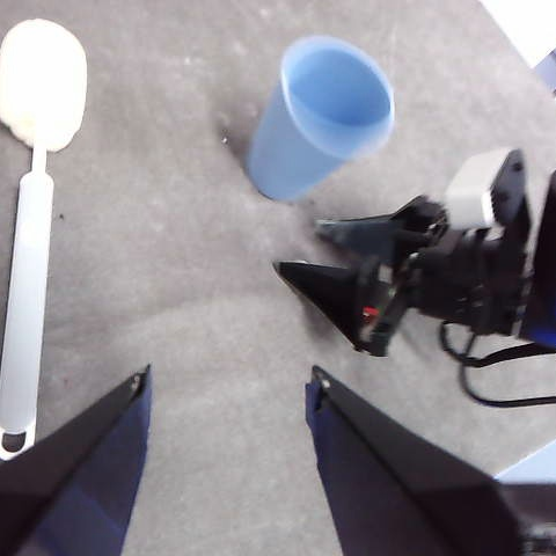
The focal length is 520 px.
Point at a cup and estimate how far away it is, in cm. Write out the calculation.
Pixel: (328, 116)
Opposite edges: (299, 196), (354, 47)
Size in the image = sqrt((354 - 299)^2 + (196 - 47)^2) = 159 px
Physical size ≈ 11.4 cm
Distance from the camera = focal length * physical size / size in the image = 520 * 11.4 / 159 = 37.3 cm
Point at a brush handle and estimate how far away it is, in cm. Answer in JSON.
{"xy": [19, 365], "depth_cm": 27.4}
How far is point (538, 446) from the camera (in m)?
0.430
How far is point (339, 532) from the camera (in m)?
0.108
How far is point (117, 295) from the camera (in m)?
0.327
